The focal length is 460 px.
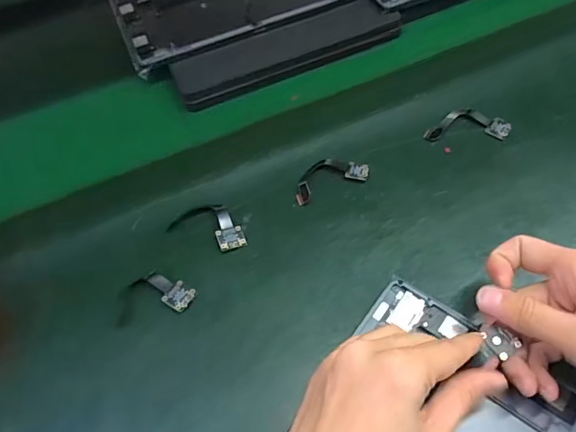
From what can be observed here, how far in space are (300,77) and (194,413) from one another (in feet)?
1.080

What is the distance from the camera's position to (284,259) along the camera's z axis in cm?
37.6

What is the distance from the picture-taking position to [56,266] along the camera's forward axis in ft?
1.288

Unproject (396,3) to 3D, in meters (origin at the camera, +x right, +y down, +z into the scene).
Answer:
(0.117, -0.230, 0.494)

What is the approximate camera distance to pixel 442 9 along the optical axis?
50.2cm

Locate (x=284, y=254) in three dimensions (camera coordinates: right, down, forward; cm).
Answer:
(-0.3, 3.1, 37.9)

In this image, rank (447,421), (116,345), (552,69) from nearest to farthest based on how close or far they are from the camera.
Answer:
(447,421) < (116,345) < (552,69)

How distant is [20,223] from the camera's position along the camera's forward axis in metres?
0.422

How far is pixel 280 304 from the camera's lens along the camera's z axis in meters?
0.352

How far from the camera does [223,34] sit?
0.499m

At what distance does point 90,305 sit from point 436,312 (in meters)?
0.261

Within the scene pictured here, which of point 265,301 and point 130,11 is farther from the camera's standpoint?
point 130,11

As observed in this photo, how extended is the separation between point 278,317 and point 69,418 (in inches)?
6.06

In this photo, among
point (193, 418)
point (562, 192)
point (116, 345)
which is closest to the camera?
point (193, 418)

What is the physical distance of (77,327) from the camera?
362 millimetres

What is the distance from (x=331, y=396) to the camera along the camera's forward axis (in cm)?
23.0

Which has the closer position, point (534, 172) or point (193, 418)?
point (193, 418)

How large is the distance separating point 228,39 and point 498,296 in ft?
1.218

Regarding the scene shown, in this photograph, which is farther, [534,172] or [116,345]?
[534,172]

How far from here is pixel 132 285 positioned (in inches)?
14.69

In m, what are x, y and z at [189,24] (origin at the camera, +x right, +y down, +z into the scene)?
(-0.106, -0.207, 0.513)

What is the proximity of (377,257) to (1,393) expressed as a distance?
290 mm

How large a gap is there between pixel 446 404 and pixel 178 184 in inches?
11.48
